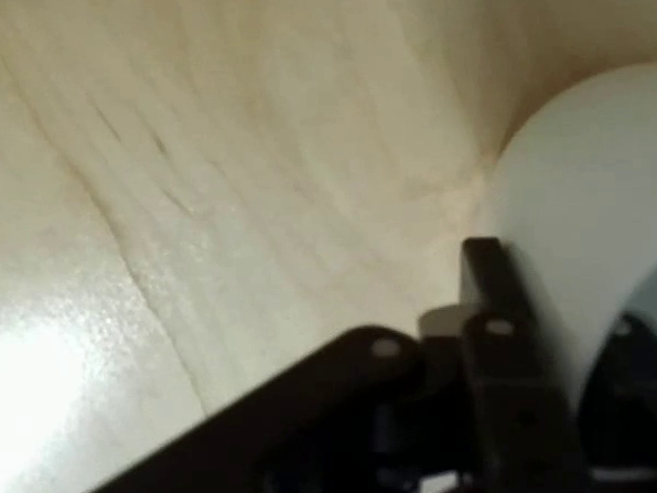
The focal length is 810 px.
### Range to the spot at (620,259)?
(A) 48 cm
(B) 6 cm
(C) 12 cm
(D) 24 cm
C

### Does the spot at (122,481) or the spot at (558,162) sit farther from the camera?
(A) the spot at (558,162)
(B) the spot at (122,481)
A

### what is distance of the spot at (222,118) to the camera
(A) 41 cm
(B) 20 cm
B

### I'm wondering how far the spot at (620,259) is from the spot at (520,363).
2 cm

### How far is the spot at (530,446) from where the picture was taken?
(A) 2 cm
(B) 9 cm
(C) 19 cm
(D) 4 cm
B

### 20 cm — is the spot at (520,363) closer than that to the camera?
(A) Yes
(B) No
A

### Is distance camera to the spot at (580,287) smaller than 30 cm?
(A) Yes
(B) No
A

